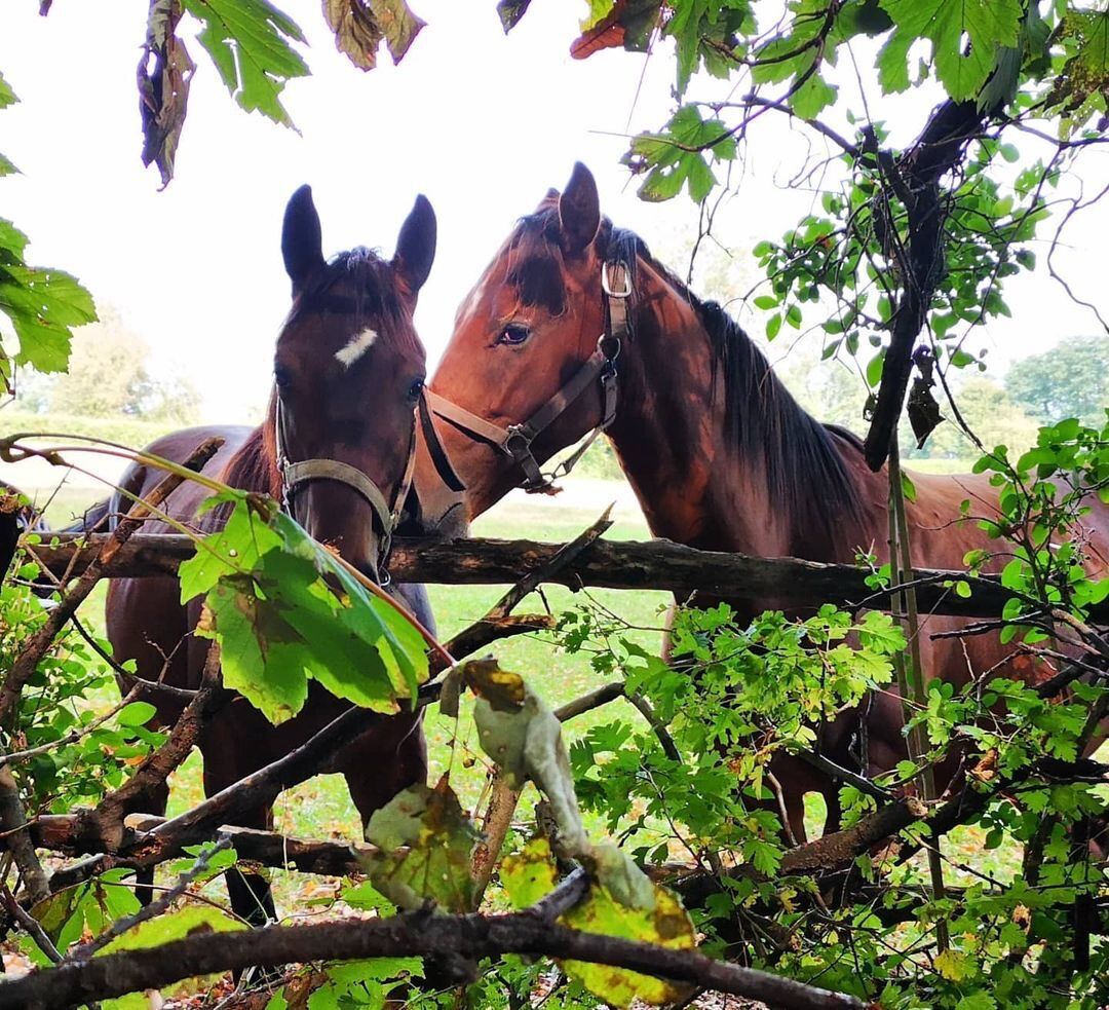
3D dist the spot at [487, 374] to the wooden fence rail at [593, 572] (m): 0.8
the spot at [449, 522] camera distance (m): 2.4
the spot at [552, 367] z-depth (m): 2.5
Euclidean the spot at [449, 522]–the spot at [552, 367] (m): 0.4
